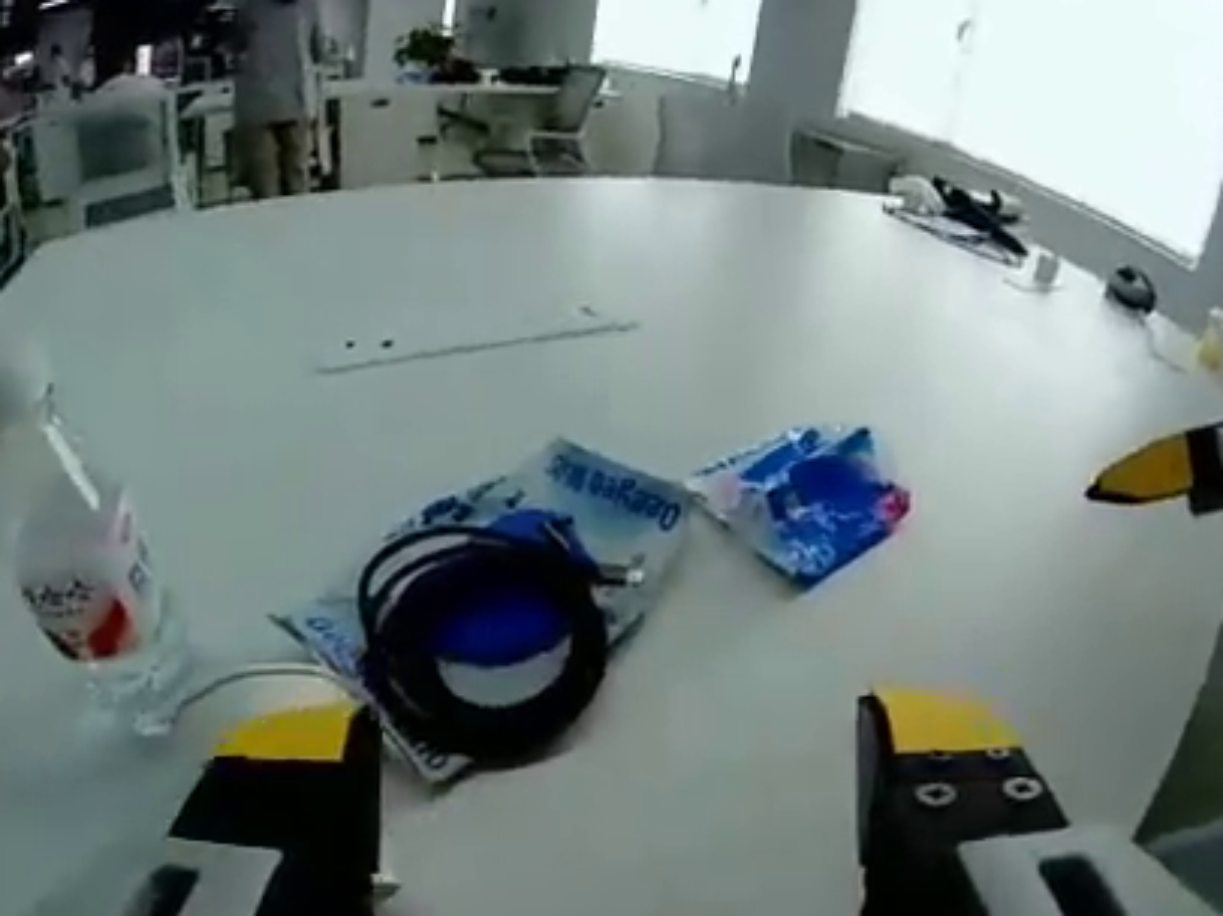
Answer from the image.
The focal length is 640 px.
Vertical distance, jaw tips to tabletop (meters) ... 0.14
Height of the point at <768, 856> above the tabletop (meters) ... 0.00
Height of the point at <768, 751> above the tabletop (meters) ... 0.00
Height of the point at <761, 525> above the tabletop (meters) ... 0.02
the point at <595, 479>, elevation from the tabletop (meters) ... 0.02
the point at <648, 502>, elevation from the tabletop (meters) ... 0.02
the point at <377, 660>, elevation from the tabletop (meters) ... 0.02
